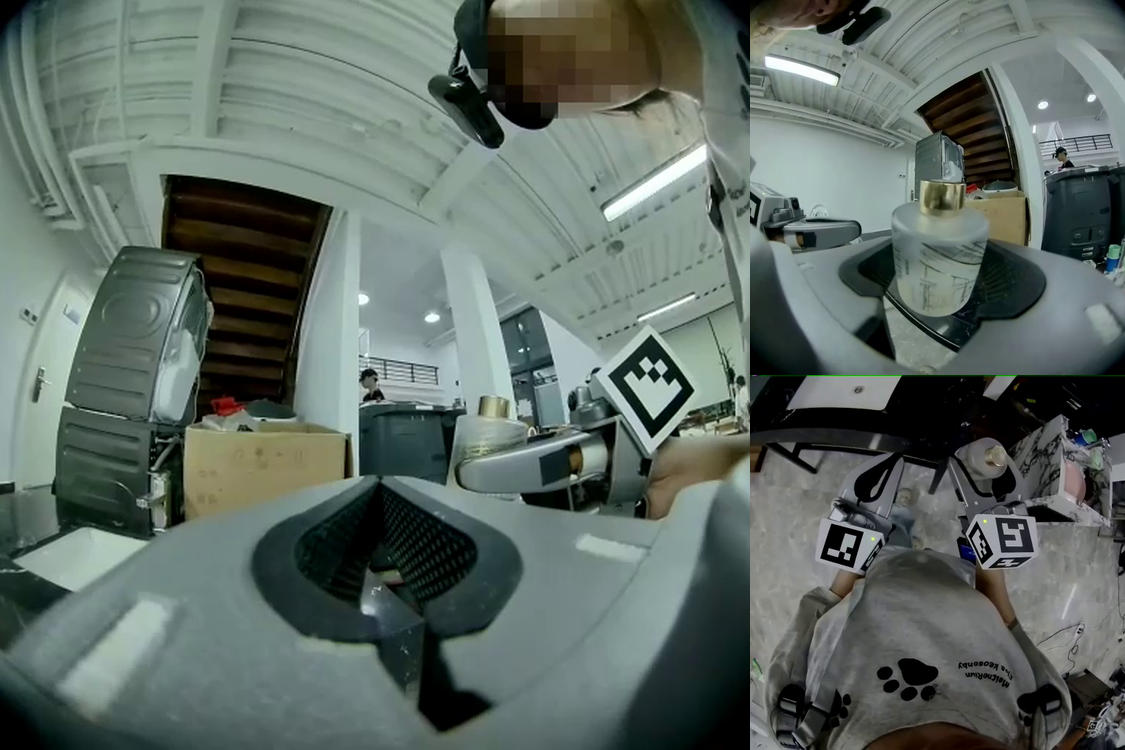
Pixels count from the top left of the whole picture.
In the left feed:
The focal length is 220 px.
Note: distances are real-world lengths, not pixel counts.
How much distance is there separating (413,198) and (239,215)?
1.350 meters

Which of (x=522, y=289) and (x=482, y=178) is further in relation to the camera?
(x=522, y=289)

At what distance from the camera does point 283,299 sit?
6.252ft

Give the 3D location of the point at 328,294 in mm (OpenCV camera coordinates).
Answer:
(-327, -569, 1496)

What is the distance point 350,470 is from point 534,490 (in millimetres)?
714

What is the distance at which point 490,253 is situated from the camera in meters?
1.861

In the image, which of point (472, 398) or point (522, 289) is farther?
point (522, 289)

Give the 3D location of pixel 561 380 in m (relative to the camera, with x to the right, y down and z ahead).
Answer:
(4.638, 0.145, 4.548)

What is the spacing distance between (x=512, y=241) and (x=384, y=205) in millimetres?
1397

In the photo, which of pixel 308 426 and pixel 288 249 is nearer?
pixel 308 426

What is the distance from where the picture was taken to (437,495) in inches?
3.34

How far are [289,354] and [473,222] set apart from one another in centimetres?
217.1

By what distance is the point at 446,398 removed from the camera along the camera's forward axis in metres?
6.579

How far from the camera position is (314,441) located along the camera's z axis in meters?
0.686

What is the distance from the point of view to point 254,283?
1.708m

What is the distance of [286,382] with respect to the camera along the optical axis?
2515 mm

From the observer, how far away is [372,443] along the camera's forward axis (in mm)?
1201
